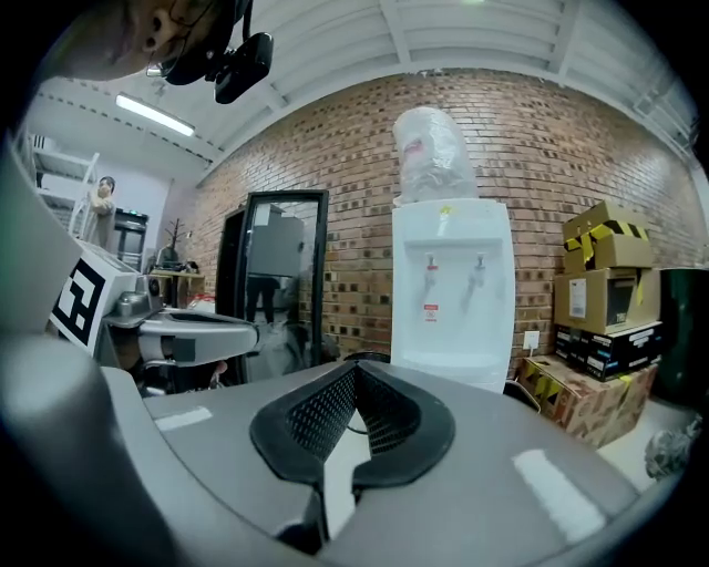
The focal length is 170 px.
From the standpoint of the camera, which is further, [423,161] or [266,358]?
[266,358]

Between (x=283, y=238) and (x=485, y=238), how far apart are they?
27.97 inches

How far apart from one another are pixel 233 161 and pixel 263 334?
245.4 cm

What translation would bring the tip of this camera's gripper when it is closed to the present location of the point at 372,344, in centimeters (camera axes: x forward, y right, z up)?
(72.4, 9.2, -29.1)

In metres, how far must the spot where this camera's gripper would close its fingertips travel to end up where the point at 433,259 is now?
0.32

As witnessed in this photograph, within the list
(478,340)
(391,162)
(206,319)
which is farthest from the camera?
(391,162)

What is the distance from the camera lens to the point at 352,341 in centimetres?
87.2

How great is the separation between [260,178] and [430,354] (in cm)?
184.4

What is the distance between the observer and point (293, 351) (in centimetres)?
65.5

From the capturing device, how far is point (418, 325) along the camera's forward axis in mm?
402

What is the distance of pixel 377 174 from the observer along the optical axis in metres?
0.89

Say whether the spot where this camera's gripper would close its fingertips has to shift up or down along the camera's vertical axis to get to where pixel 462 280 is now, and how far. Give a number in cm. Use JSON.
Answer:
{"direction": "up", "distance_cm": 4.8}

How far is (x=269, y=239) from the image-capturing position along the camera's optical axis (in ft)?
2.18

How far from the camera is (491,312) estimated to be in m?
0.33

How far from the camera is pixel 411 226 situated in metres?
0.39

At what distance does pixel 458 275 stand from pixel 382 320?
513 millimetres

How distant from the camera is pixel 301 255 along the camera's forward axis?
0.67 meters

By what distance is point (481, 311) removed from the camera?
345 millimetres

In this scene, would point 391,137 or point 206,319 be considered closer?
point 206,319

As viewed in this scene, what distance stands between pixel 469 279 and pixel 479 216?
155 mm

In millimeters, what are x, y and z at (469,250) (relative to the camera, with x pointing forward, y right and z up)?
(362, 277, 69)

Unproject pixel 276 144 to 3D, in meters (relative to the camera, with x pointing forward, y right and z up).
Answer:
(1.303, -0.801, 1.345)

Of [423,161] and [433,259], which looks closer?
[433,259]

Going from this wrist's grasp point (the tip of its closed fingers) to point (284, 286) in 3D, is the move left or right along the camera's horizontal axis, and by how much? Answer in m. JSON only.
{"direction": "left", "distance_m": 0.299}

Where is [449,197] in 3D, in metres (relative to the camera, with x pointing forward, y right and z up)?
(0.405, 0.259, 0.227)

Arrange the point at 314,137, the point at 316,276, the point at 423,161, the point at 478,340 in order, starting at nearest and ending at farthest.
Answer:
the point at 478,340
the point at 423,161
the point at 316,276
the point at 314,137

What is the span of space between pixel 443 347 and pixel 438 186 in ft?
1.42
